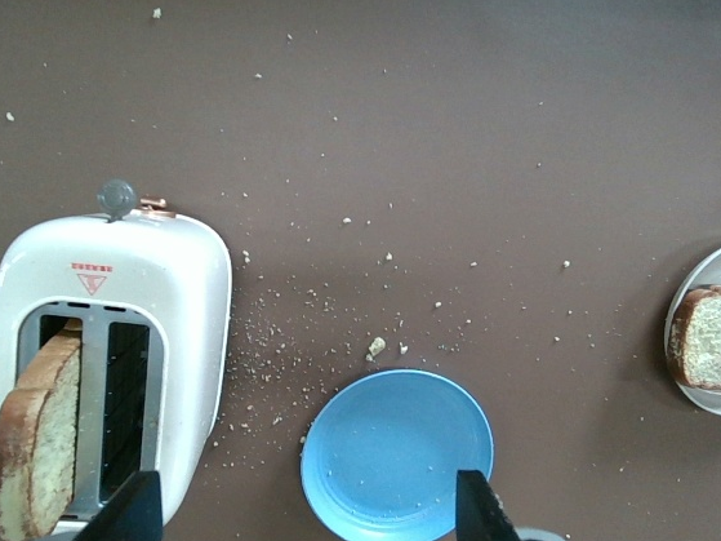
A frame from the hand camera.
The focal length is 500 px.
<question>Which side of the gripper jaws is the toaster on in the image, right or left?</question>
<answer>left</answer>
<question>If the gripper picked up the brown wholegrain bread slice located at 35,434, would it bring it closer to the camera or farther from the camera to place it at the blue plate located at 387,444?</question>
<answer>farther</answer>
<question>The blue plate located at 387,444 stays put while the toaster is moved to it. Is that move closer to the camera or farther from the camera?</question>
<answer>farther</answer>
<question>In the frame, is the blue plate located at 387,444 right or left of the jaws?</question>
<answer>right</answer>
